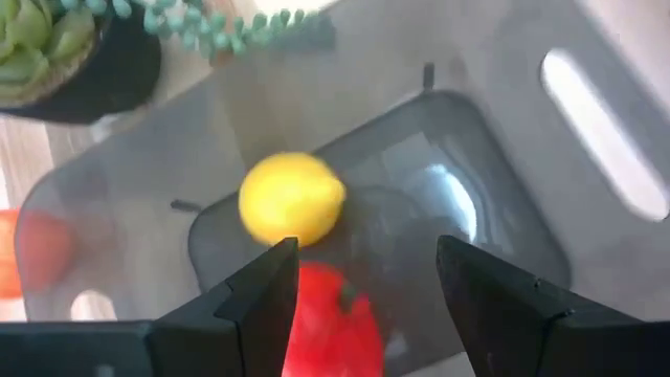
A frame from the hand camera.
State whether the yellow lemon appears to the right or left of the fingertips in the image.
left
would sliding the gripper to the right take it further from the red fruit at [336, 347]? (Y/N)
Y
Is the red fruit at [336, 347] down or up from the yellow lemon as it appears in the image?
down
